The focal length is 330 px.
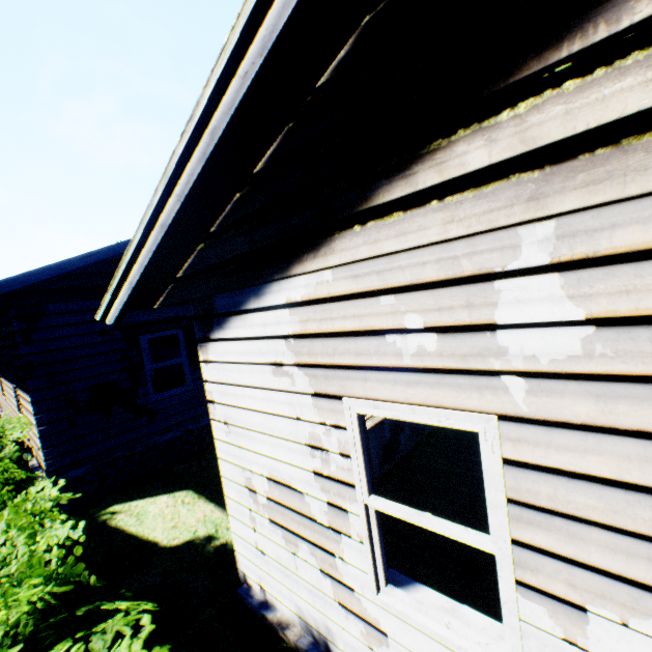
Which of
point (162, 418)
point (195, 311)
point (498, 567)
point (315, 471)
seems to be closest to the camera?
point (498, 567)

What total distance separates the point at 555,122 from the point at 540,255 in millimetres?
541

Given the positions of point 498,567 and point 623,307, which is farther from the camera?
point 498,567

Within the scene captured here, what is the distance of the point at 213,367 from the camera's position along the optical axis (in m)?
3.64

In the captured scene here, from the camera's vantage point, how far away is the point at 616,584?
150cm

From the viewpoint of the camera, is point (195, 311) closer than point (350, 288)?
No

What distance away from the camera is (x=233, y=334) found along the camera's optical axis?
326 centimetres

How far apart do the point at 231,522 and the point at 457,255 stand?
155 inches

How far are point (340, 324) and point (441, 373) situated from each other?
2.49ft

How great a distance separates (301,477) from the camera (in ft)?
9.56

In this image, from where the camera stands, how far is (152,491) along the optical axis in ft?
23.0

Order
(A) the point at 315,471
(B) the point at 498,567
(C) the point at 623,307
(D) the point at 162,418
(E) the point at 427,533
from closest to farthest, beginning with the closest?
(C) the point at 623,307
(B) the point at 498,567
(A) the point at 315,471
(E) the point at 427,533
(D) the point at 162,418

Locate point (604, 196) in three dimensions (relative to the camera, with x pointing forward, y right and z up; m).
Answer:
(1.32, 1.11, 0.52)

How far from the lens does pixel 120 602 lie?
5.47 ft

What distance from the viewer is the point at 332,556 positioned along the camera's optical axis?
2.80 meters

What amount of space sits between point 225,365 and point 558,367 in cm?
288

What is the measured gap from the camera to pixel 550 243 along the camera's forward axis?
1.46 m

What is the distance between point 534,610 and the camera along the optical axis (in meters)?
1.76

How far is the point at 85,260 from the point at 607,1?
802cm

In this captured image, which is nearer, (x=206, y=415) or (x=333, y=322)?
(x=333, y=322)

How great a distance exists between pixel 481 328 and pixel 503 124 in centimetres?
94

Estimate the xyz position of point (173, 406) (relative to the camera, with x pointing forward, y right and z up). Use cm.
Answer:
(830, -382, -202)

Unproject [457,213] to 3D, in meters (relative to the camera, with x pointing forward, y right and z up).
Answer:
(1.70, 0.67, 0.58)
